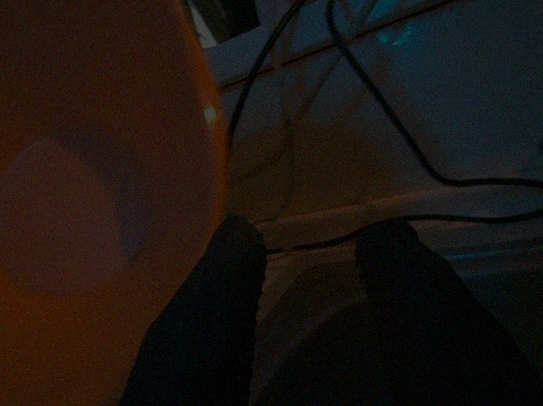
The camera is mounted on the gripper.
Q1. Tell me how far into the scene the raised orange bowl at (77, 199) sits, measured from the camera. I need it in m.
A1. approx. 0.208 m

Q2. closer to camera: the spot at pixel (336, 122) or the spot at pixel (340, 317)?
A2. the spot at pixel (340, 317)

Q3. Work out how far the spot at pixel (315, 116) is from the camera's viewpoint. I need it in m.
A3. approx. 0.406 m

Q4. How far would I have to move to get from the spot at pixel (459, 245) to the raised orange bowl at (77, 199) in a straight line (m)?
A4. approx. 0.289 m

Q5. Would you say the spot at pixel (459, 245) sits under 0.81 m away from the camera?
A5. yes

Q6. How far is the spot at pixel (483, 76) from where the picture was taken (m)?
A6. approx. 0.331 m

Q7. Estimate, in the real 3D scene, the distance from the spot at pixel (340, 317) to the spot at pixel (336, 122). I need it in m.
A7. approx. 0.194 m

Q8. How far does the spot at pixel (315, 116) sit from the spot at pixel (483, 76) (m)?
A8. approx. 0.156 m

